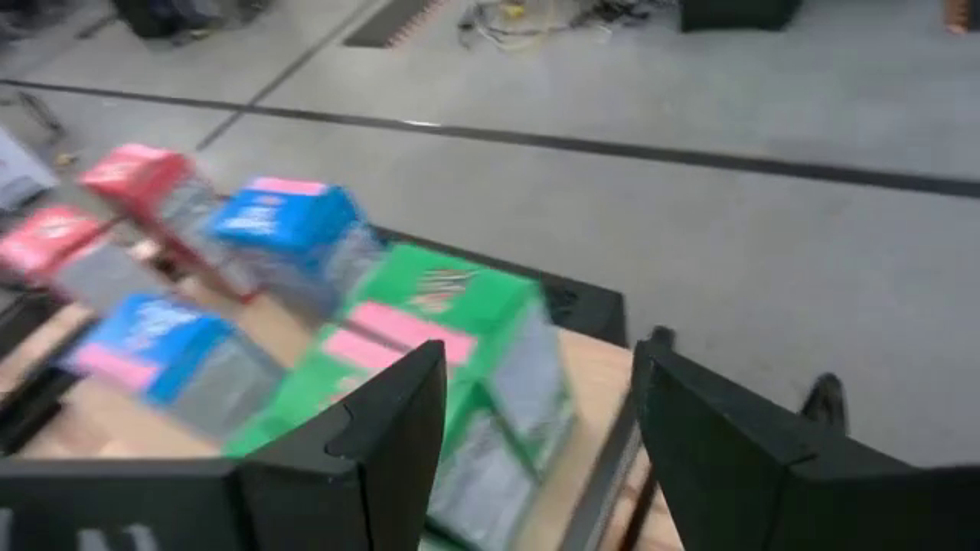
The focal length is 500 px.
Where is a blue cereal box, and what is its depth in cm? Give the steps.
Position in the image: (161, 349)
Edges: (155, 406), (203, 310)
Size in pixels = √((203 - 155)² + (406 - 310)²) = 107 px
Real size ≈ 4.3 cm
Depth = focal length × real size / size in pixels = 500 × 4.3 / 107 = 20.1 cm
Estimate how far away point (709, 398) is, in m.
0.077
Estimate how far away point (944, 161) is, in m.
1.531
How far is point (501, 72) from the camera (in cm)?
256.8
